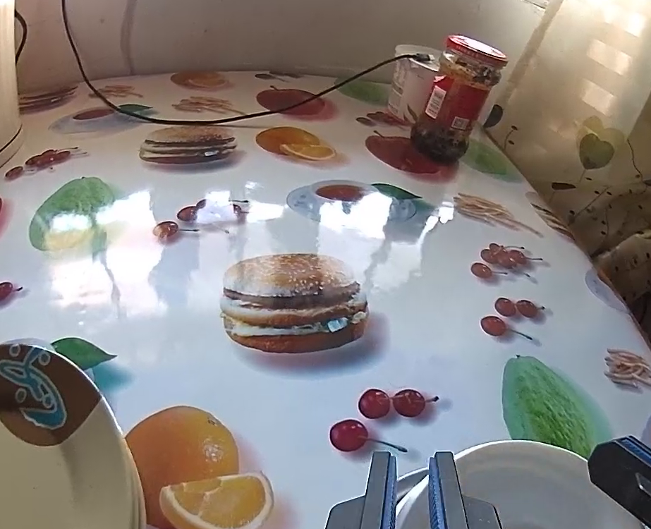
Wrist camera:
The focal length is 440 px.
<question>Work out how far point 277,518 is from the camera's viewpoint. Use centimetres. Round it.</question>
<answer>18</answer>
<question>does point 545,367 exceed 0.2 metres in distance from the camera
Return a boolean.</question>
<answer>true</answer>
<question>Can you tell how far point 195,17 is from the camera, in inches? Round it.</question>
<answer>19</answer>
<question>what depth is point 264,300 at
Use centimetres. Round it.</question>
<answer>27</answer>
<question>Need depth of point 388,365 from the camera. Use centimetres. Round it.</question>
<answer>25</answer>
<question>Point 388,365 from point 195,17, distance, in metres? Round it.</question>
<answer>0.51</answer>
